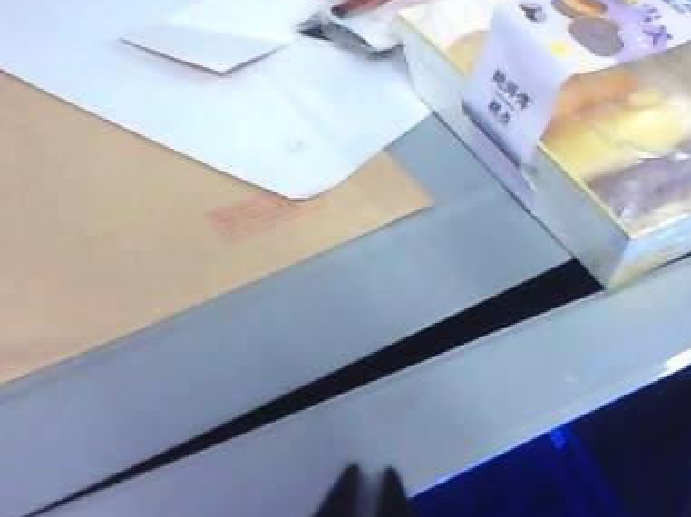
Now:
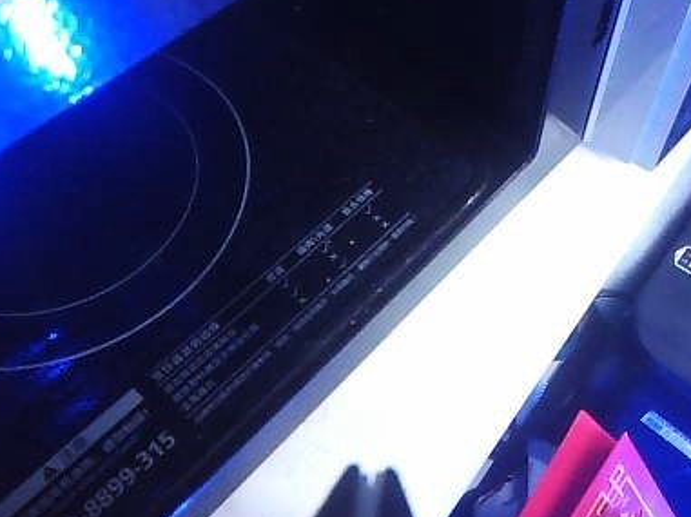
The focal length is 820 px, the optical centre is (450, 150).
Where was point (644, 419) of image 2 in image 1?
out of view
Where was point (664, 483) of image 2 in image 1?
out of view
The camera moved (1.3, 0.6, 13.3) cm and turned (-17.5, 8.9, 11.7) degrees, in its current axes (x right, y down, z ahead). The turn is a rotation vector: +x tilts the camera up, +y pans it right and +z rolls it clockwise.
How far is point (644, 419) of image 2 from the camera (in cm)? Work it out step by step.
Same point in image 1: out of view, so can't triangulate
Depth ≈ 69.4 cm
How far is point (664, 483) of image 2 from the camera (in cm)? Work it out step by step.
Same point in image 1: out of view, so can't triangulate
Depth ≈ 73.6 cm
